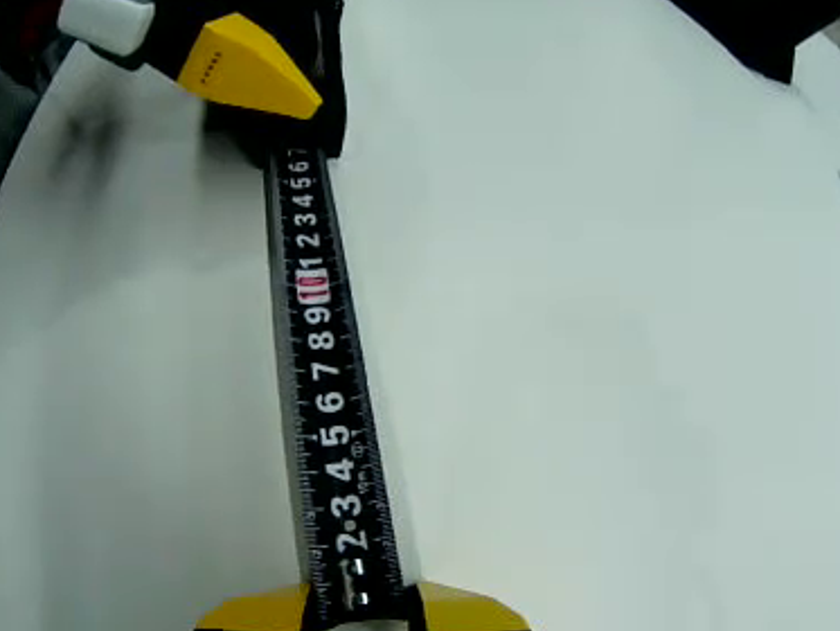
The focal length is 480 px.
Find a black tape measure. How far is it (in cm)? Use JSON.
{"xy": [338, 478], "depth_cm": 12.4}
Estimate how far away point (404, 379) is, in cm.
15.1
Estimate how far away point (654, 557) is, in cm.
12.2
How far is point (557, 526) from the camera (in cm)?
12.9
